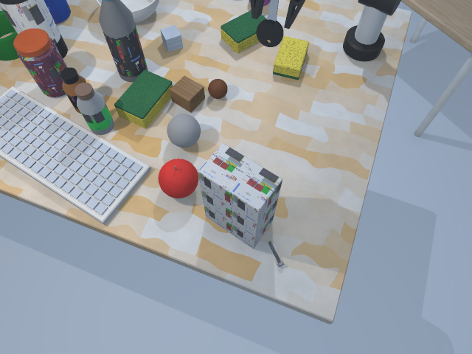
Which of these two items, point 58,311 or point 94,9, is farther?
point 58,311

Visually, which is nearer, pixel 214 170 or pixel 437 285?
pixel 214 170

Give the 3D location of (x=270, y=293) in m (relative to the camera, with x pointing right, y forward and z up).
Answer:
(0.054, 0.596, -0.184)

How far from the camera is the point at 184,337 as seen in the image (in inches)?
46.16

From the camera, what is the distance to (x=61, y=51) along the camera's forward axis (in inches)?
32.29

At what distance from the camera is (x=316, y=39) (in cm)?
86.2

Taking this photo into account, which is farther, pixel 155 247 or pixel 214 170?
pixel 155 247

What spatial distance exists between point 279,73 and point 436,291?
3.052 ft

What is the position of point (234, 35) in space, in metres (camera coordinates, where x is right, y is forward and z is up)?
(-0.002, 0.819, 0.307)

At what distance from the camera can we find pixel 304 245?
63.3 cm

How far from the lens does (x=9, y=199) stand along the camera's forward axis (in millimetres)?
1392

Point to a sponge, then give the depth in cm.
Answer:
(144, 99), 73.2 cm

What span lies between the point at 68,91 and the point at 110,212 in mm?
248

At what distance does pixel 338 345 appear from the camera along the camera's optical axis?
3.815 ft

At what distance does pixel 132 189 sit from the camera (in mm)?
674

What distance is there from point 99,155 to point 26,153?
134 millimetres

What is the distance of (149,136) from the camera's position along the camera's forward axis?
73.6 centimetres

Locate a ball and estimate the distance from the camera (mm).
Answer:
(184, 130), 674 mm

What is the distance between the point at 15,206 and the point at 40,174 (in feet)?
2.772
